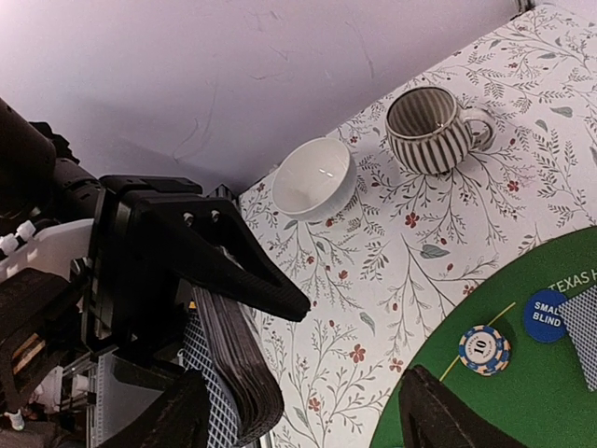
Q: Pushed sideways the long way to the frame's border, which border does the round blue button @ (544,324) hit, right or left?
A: left
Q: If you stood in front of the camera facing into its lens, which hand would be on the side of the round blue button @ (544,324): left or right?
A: left
